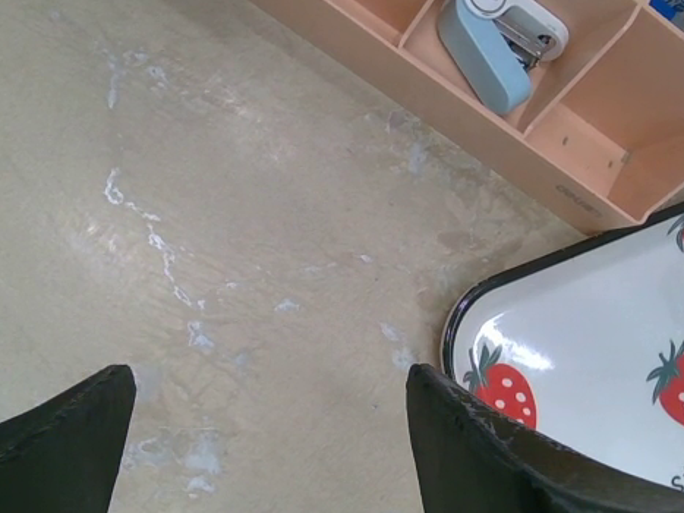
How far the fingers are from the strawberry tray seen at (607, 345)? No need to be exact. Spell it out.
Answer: Twenty-seven centimetres
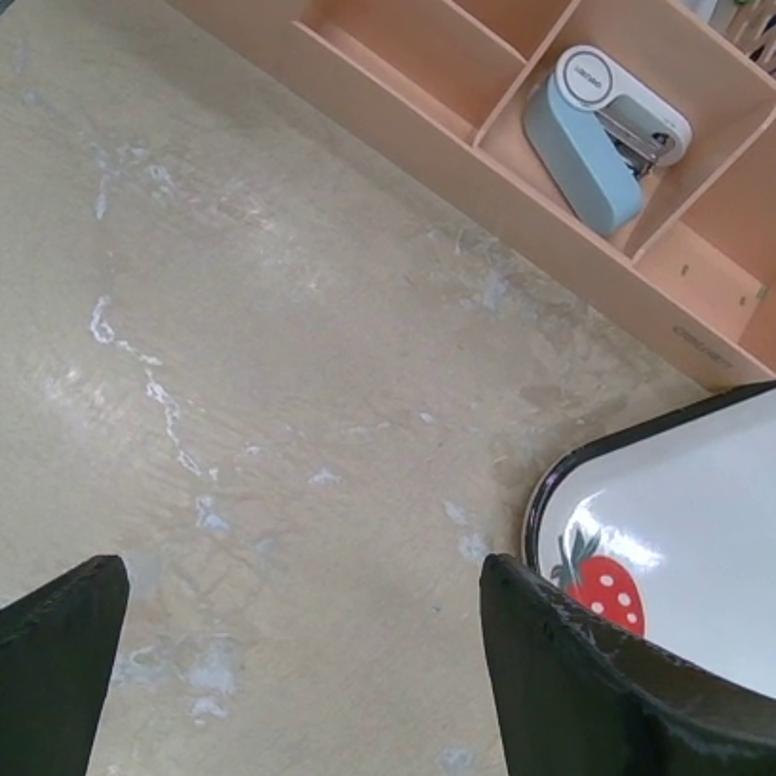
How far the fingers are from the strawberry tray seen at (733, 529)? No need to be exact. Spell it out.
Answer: Twenty-seven centimetres
